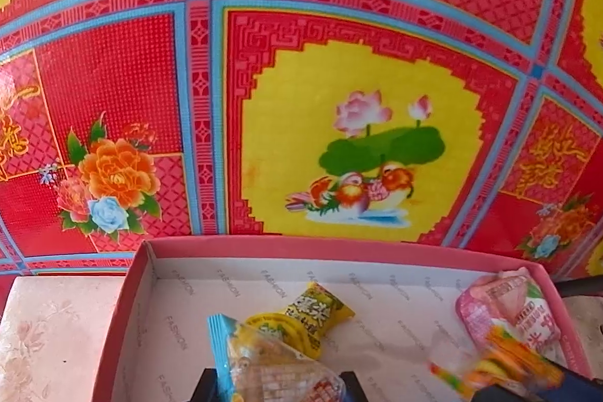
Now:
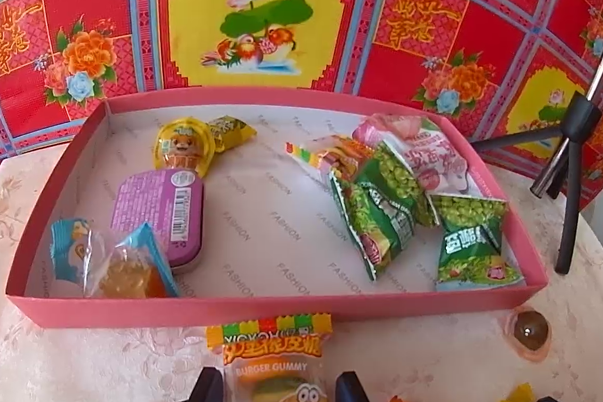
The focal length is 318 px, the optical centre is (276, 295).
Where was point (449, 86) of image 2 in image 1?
[554, 232]
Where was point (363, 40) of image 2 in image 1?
[490, 187]
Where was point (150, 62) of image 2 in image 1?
[210, 197]
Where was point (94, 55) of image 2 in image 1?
[126, 177]
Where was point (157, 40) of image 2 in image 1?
[222, 167]
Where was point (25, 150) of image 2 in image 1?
[41, 272]
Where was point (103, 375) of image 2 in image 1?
out of view
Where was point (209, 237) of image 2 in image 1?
out of view
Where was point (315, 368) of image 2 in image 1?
out of view
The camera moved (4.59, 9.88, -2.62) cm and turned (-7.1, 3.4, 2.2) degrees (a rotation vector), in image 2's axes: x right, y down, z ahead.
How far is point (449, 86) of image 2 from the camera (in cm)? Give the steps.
In image 1: (554, 232)
Lens distortion: too large to triangulate
Estimated depth ≈ 19.0 cm
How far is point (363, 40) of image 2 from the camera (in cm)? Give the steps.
In image 1: (490, 187)
Lens distortion: too large to triangulate
Estimated depth ≈ 16.3 cm
